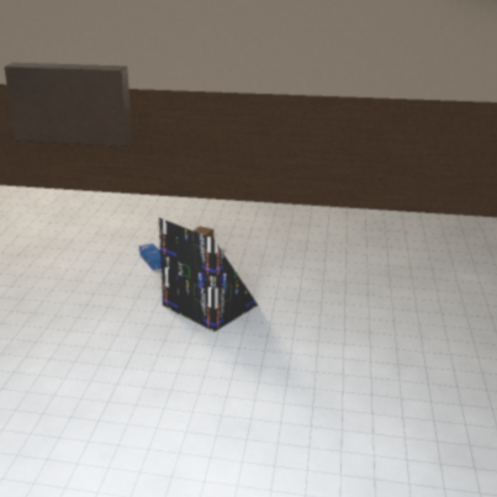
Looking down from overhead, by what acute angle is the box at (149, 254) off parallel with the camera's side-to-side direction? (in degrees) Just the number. 61
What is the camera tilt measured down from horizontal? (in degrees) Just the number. 27
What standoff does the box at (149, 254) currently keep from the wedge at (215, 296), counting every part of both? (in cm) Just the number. 7
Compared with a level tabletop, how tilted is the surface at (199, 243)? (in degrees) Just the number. 90
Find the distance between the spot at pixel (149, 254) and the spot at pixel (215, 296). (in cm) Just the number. 19
